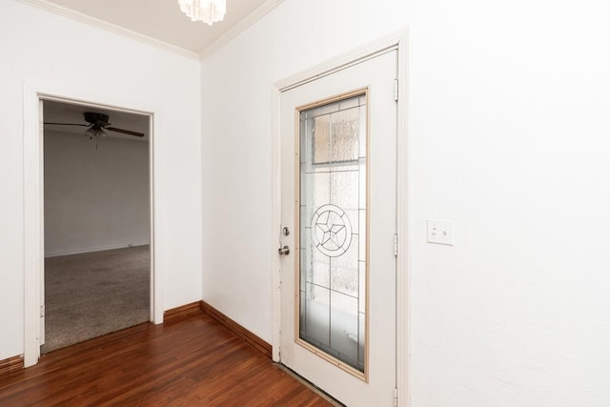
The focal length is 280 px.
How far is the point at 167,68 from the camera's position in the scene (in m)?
2.96

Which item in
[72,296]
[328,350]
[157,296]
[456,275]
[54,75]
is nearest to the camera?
[456,275]

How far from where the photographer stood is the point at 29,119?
220 centimetres

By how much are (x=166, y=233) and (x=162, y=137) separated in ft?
3.23

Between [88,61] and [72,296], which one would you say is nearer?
[88,61]

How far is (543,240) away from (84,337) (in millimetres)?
3444

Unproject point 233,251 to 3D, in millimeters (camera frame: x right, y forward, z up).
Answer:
(-699, 2770, -463)

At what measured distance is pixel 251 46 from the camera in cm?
249

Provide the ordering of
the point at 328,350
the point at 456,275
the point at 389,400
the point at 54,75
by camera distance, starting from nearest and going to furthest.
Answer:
the point at 456,275, the point at 389,400, the point at 328,350, the point at 54,75

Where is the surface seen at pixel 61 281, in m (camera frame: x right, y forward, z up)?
(-3.59, 4.20, -1.15)

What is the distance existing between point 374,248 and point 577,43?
118 cm

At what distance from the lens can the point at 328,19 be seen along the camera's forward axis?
183 cm

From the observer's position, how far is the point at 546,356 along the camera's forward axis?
3.62ft

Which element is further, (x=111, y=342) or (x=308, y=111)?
(x=111, y=342)

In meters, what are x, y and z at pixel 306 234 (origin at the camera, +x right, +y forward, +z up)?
(0.01, 2.04, -0.22)

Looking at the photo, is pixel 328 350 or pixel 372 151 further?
pixel 328 350

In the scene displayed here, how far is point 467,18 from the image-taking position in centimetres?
127

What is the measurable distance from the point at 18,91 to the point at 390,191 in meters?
2.82

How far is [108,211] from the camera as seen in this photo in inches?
267

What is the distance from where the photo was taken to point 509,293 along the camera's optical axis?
118 cm

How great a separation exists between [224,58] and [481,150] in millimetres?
2523

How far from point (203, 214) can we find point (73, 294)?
2144 millimetres

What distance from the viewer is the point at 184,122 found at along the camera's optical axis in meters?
3.10
